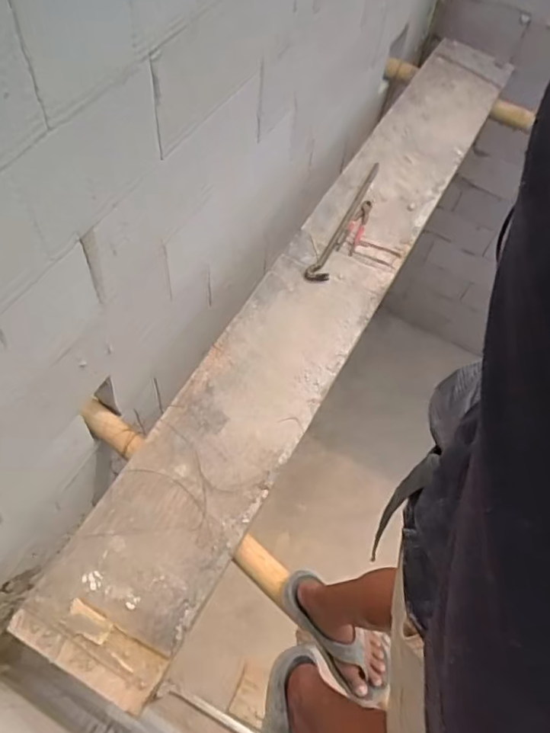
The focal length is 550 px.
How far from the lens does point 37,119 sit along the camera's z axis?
752 millimetres

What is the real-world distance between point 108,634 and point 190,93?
3.477 ft

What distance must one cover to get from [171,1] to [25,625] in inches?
46.35

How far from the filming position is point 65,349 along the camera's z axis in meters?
1.108

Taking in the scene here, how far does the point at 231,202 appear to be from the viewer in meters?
1.640

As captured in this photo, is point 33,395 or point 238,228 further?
point 238,228

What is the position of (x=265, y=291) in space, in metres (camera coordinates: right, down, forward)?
(-0.027, -0.215, 1.583)

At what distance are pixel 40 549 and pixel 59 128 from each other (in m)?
1.093

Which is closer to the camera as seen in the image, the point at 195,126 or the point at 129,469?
the point at 195,126

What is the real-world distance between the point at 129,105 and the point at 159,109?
100 millimetres

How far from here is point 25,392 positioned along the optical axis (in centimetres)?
104.8

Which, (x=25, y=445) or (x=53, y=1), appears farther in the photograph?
(x=25, y=445)

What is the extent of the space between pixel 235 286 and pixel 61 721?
4.280 feet

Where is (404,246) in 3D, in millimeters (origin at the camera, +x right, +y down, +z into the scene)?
(402, -371, 1709)

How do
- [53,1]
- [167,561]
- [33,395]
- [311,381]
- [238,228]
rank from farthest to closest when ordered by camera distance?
[238,228]
[311,381]
[167,561]
[33,395]
[53,1]

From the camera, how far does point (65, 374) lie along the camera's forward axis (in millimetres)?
1151

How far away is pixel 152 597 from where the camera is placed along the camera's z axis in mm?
1135

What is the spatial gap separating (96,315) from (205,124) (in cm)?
45.0

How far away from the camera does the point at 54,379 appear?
1.122 metres

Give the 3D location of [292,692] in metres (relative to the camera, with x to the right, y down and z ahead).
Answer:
(0.031, 0.580, 0.985)

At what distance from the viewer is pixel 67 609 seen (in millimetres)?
1115

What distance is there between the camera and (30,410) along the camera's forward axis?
108.9 cm

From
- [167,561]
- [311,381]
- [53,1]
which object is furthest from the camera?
[311,381]
